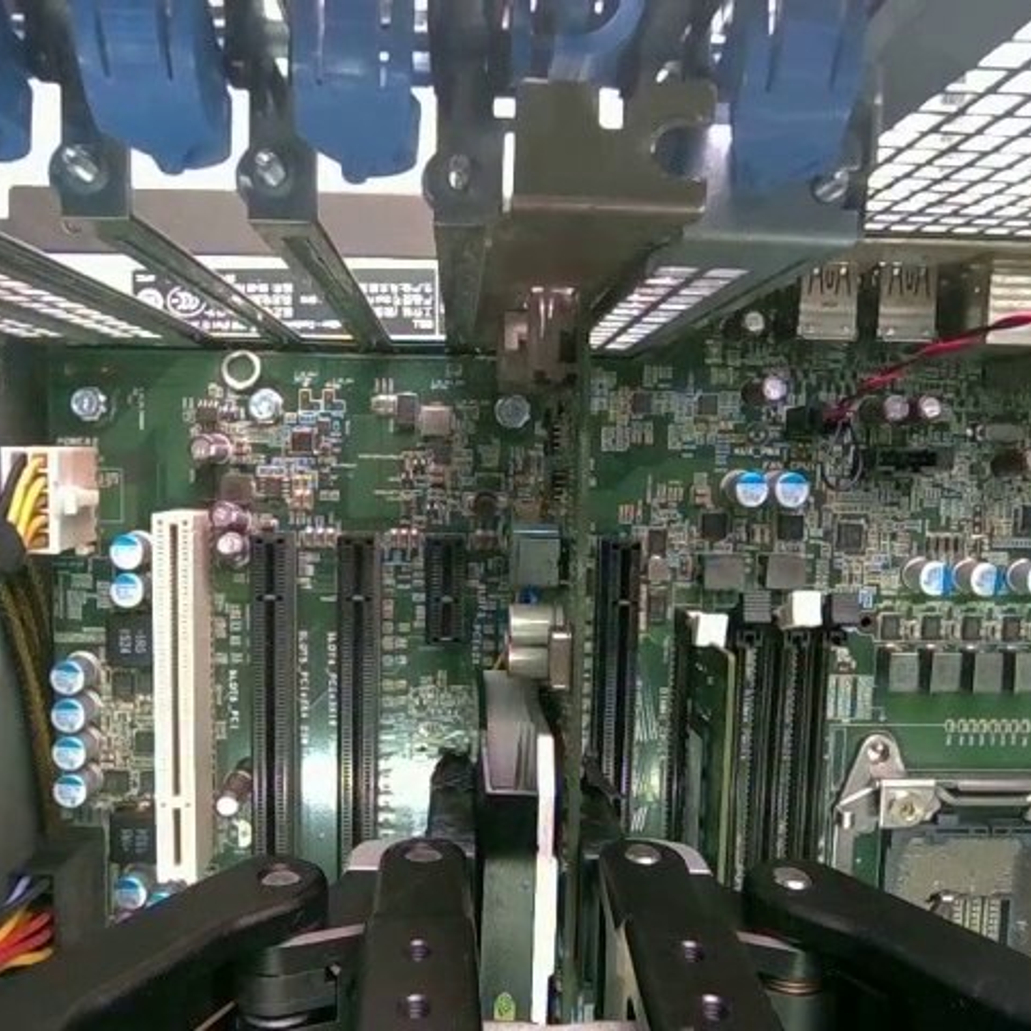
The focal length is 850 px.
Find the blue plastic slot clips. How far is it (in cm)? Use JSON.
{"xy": [160, 89], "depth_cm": 7.8}
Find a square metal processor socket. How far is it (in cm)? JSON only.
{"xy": [971, 836], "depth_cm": 20.9}
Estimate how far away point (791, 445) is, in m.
0.203
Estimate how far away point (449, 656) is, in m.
0.205
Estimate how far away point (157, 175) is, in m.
0.090
